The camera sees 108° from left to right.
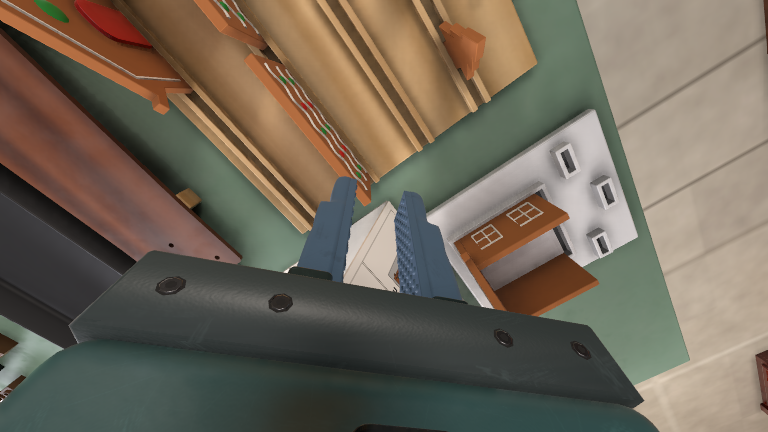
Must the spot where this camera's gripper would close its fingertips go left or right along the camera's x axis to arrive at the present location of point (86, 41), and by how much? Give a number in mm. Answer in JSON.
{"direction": "left", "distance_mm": 198}

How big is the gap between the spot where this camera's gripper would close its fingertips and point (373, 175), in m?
0.168

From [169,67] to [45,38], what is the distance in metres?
0.096

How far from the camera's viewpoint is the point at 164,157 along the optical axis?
1.021 feet

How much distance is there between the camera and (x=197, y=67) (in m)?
0.270

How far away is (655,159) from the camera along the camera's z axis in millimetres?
1120

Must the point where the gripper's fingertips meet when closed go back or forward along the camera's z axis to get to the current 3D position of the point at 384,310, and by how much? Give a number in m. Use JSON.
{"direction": "back", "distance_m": 0.090}

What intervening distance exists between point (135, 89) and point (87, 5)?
0.068 meters

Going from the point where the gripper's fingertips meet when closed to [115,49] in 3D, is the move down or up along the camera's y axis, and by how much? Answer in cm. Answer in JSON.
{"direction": "up", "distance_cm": 11.7}

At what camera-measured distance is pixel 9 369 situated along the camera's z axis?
41.9cm

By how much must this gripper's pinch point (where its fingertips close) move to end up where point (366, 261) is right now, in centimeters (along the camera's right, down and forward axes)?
(-1.4, 5.5, 13.3)

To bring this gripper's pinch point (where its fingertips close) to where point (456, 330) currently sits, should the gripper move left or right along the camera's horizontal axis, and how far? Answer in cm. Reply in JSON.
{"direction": "right", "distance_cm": 2.0}

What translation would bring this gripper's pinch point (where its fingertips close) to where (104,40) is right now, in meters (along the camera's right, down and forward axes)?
(-0.202, -0.121, 0.053)

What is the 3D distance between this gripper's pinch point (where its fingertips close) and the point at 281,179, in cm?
19.6

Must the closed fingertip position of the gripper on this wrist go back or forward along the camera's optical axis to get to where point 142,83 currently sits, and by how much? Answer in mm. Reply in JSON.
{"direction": "forward", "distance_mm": 61}

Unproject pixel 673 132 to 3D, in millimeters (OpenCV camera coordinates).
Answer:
(1123, -324, 1080)

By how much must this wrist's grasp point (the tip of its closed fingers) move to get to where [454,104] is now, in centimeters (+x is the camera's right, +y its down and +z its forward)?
(8.0, -11.1, 14.6)

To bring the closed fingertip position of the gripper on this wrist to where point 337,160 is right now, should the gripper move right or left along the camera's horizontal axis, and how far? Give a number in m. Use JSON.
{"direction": "left", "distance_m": 0.034}

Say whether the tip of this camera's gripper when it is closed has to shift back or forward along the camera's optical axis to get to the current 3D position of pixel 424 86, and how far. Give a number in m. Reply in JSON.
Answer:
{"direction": "forward", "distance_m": 0.137}

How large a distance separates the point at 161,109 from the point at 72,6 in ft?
0.268
